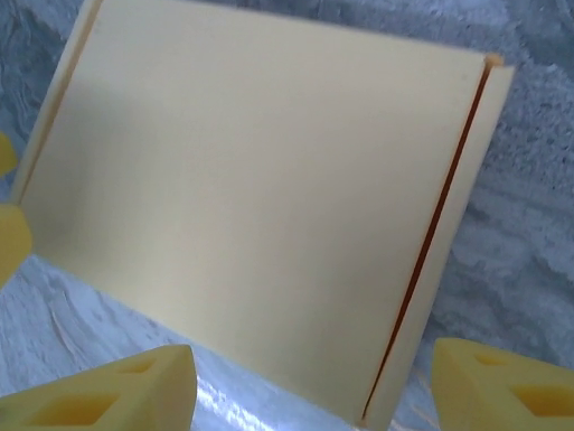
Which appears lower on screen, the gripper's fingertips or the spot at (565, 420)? The spot at (565, 420) is lower in the photo.
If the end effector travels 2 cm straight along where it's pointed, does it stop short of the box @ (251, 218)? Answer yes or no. yes
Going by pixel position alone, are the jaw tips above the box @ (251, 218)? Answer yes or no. No.
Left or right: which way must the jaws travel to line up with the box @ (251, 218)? My answer: left.
